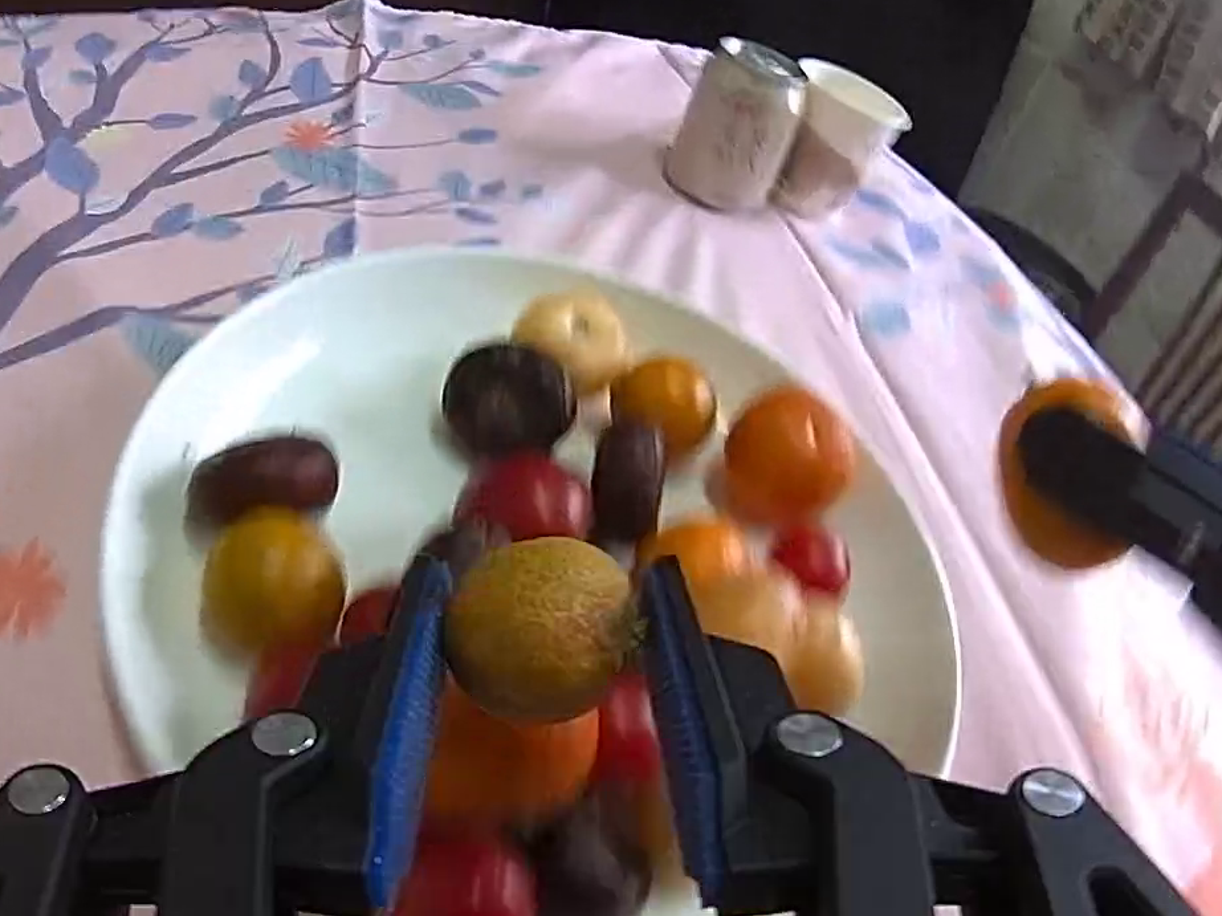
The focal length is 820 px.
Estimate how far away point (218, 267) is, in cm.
32.1
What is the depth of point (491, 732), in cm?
13.9
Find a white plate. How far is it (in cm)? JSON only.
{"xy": [343, 354], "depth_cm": 27.4}
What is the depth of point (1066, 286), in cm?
132.5
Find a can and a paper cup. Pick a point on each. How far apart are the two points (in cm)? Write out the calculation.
Can: at (734, 139), depth ≈ 43.5 cm
Paper cup: at (852, 115), depth ≈ 43.5 cm
Offset in the image plane ≈ 7.6 cm
Depth offset = 43.5 - 43.5 = 0.0 cm
Total distance = sqrt(offset in the image plane^2 + depth offset^2) = sqrt(7.6^2 + 0.0^2) = 7.6 cm
